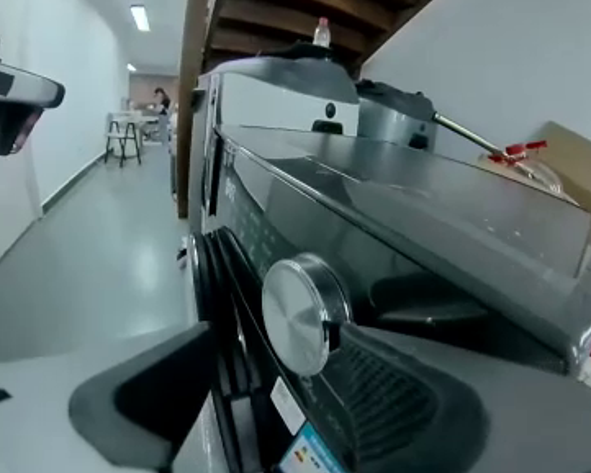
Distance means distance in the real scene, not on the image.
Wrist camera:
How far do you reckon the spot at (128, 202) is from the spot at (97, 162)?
5.0 ft.
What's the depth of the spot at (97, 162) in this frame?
8.8 ft.
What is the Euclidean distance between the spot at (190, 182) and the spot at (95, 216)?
4.0 ft.
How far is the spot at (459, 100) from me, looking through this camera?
3.7 ft.
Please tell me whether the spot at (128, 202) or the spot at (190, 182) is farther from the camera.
The spot at (128, 202).
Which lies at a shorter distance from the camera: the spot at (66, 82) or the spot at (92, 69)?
The spot at (66, 82).
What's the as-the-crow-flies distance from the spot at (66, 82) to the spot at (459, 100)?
11.1 ft.
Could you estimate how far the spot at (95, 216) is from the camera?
5.4 ft.
